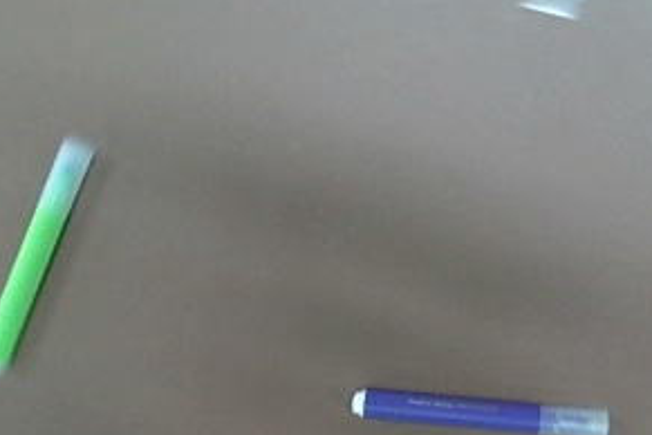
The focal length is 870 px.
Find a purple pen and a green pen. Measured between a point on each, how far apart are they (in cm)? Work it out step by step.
Purple pen: at (411, 406), depth ~ 45.7 cm
Green pen: at (72, 160), depth ~ 43.7 cm
Offset in the image plane ~ 21.2 cm
Depth offset = 45.7 - 43.7 = 2.0 cm
Distance = sqrt(offset in the image plane**2 + depth offset**2) = sqrt(21.2**2 + 2.0**2) = 21.3 cm
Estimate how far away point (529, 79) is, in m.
0.411
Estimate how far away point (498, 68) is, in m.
0.411
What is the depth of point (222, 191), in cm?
43.8
